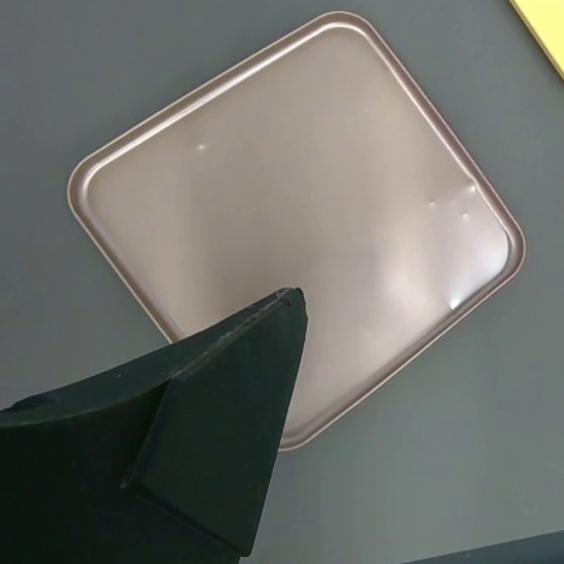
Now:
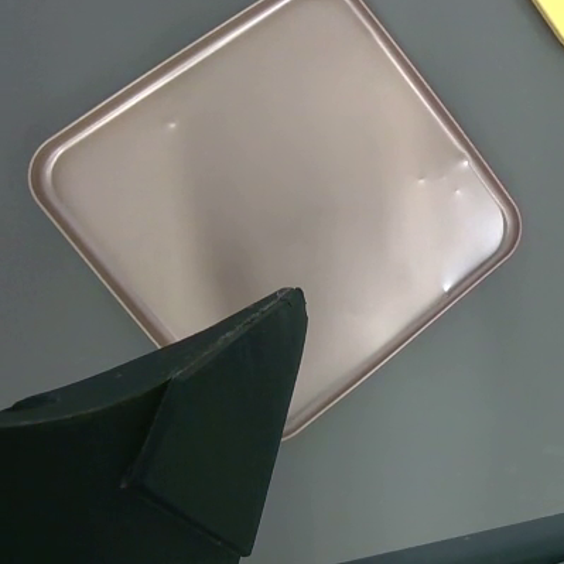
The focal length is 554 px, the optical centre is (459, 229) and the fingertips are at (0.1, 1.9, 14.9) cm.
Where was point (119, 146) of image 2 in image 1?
[151, 165]
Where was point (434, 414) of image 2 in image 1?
[439, 429]
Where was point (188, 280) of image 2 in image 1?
[210, 293]
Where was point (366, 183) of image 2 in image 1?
[379, 204]
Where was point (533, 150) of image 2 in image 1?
[536, 178]
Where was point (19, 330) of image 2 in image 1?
[50, 335]
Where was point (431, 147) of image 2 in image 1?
[441, 173]
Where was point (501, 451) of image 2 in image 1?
[504, 467]
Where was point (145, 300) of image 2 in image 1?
[169, 310]
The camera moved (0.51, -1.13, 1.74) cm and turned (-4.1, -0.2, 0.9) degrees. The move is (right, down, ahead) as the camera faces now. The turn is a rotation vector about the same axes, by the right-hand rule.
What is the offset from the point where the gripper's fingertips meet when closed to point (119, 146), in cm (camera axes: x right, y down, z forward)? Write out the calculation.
Match in image 1: (151, 165)
Lens distortion: small
Without the rotation = (151, 165) rotated by (4.1, 0.2, -0.9) degrees = (149, 129)
Disparity in x = 149 − 119 = 30 px
Pixels from centre = 149 − 459 = -310 px
Depth = (focal length × move right − pixels from centre × move ahead) ÷ disparity = (554 × 0.51 − (-310) × 1.74) ÷ 30 = (282.54 − (-539.4)) ÷ 30 = 821.94 ÷ 30 = 27.4 cm
Right of the camera ≈ -17.0 cm
Down from the camera ≈ -4.2 cm
Offset = (right, down, depth) − fingertips = (-17.0, -4.2, 27.4) − (0.1, 1.9, 14.9) = (-17.1, -6.1, 12.5) cm
Between the fingers? no
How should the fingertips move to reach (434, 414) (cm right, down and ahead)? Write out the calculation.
Match in image 1: (439, 429)
Lens distortion: small
Without the rotation = (439, 429) rotated by (4.1, 0.2, -0.9) degrees = (444, 385)
Disparity in y = 385 − 414 = -29 px
Pixels from centre = 385 − 229 = 156 px
Depth = (focal length × move down − pixels from centre × move ahead) ÷ disparity = (554 × (-1.13) − 156 × 1.74) ÷ (-29) = (-626.02 − 271.44) ÷ (-29) = -897.46 ÷ (-29) = 30.9 cm
Right of the camera = (x − centre x) × depth ÷ focal length = (434 − 459) × 30.9 ÷ 554 = -1.4 cm
Down from the camera = (y − centre y) × depth ÷ focal length = (414 − 229) × 30.9 ÷ 554 = 10.3 cm
Offset = (right, down, depth) − fingertips = (-1.4, 10.3, 30.9) − (0.1, 1.9, 14.9) = (-1.5, 8.4, 16.0) cm
Between the fingers? no
